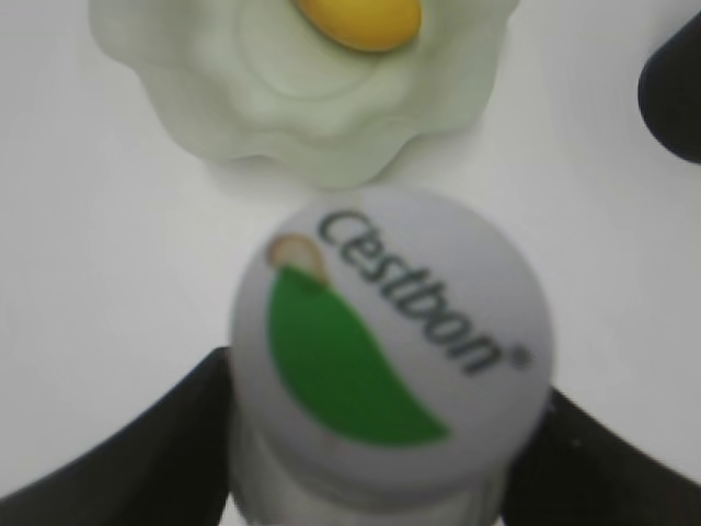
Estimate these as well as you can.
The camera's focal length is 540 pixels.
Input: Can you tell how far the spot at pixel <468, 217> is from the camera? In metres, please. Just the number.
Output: 0.286
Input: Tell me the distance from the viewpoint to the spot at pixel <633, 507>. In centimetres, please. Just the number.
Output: 6.4
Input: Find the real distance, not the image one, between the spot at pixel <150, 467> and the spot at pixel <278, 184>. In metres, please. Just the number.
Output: 0.239
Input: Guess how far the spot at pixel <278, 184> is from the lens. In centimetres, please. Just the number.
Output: 30.4
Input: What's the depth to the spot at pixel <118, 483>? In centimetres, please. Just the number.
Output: 6.9
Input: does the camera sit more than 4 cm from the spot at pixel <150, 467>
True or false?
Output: True
